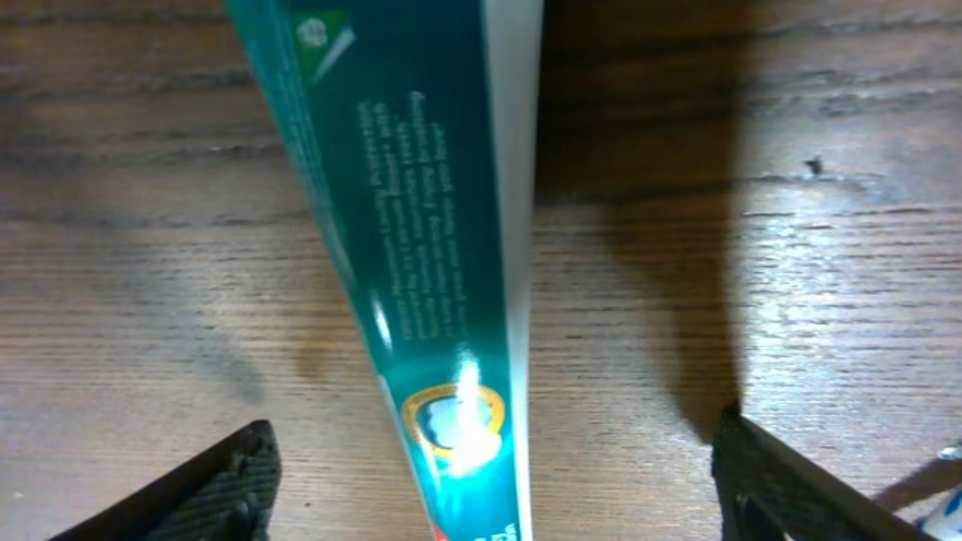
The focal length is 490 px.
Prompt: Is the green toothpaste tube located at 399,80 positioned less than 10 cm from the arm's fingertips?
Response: yes

